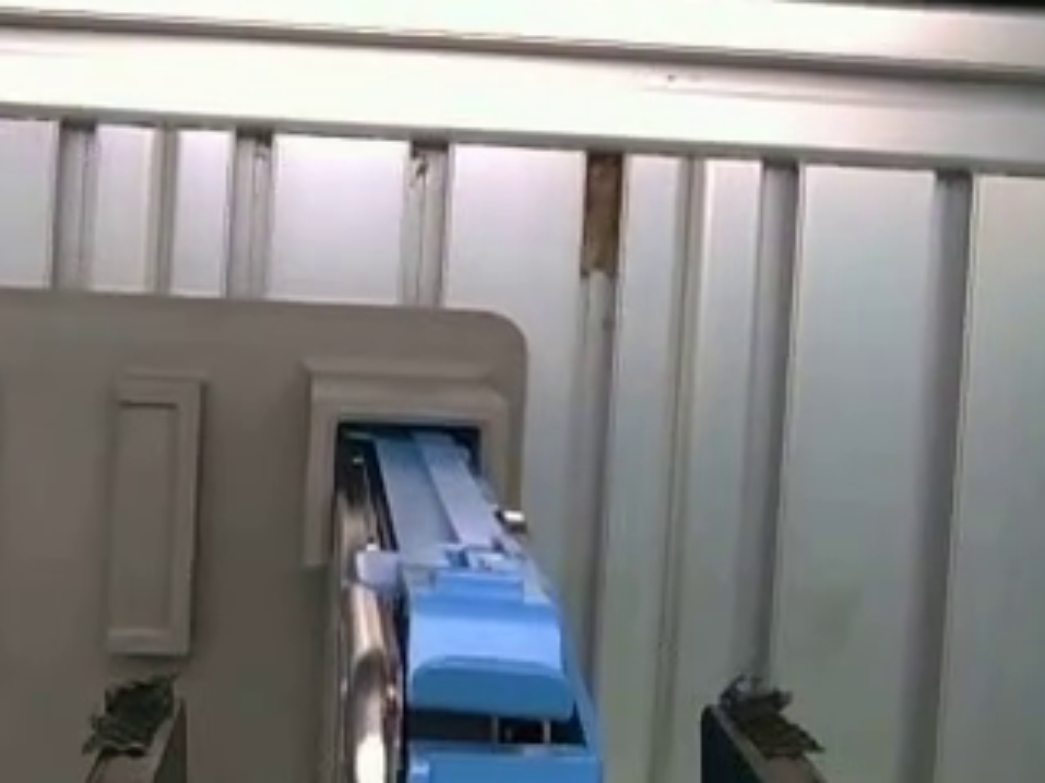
Q: In this gripper camera view, is the grey holder block at x=155, y=463 narrow enough to fit between fingers that open to 4.2 centimetres? Write 1 for yes and 0 for no.
A: 1
Q: Along the camera's axes, how far is it from the grey slotted fixture plate at x=47, y=496 to the grey holder block at x=155, y=463 in each of left/right, up/down and forward/back? Answer in centimetres. Use signs: + is right and down and forward.
A: [2.4, -0.8, -0.6]
